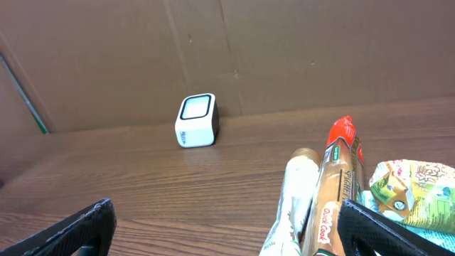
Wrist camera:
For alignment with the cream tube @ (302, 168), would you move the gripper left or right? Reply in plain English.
For alignment with the cream tube @ (302, 168), the direction of travel is right.

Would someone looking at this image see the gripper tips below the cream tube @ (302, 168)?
Yes.

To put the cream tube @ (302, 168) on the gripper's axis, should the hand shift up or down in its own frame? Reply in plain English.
In gripper coordinates, pointing straight at the cream tube @ (302, 168) requires the gripper to move down.

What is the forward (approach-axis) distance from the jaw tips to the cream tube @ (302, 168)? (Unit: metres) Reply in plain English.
The gripper's remaining advance to be level with the cream tube @ (302, 168) is 0.192 m.

